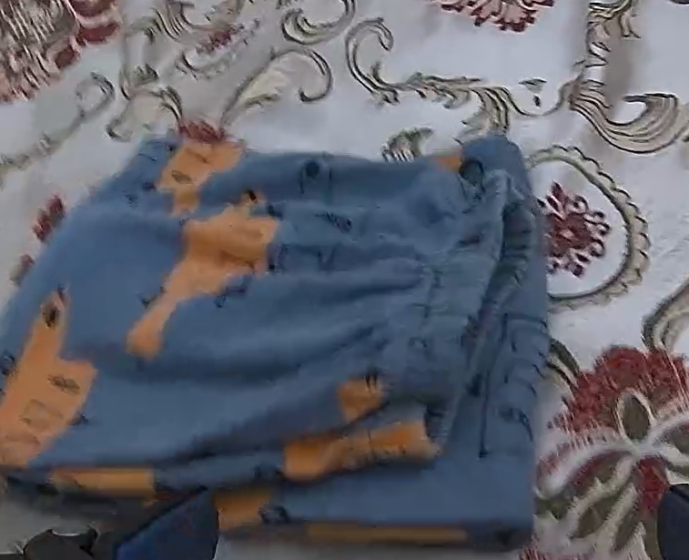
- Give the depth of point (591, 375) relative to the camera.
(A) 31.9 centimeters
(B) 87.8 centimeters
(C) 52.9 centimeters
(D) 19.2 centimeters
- (D)
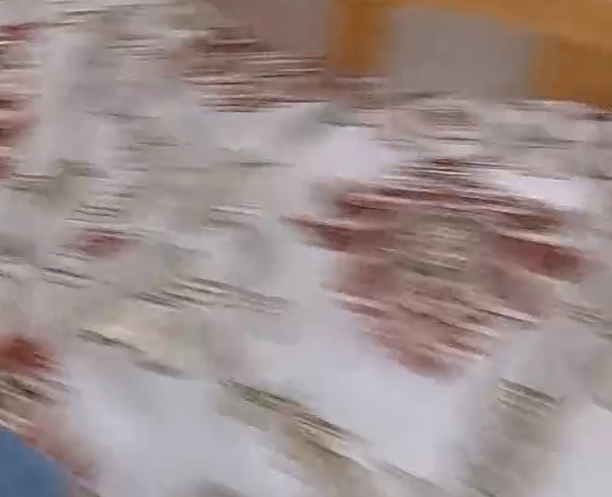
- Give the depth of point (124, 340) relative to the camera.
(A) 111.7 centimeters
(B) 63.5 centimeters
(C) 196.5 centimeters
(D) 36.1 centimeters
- (D)
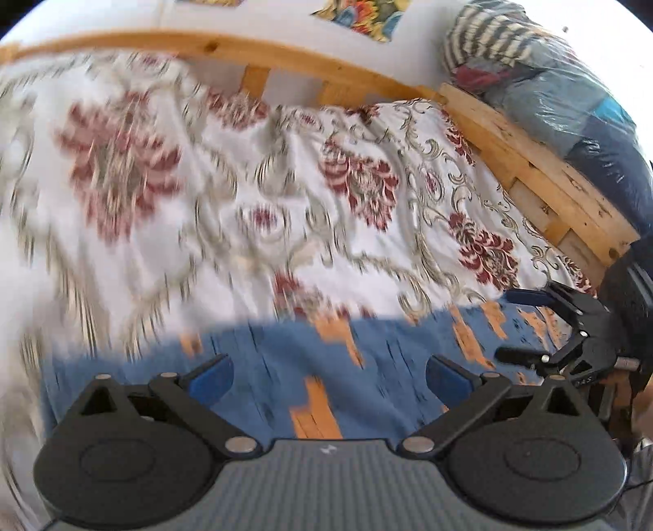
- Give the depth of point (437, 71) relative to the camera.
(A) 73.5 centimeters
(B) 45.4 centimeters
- (A)
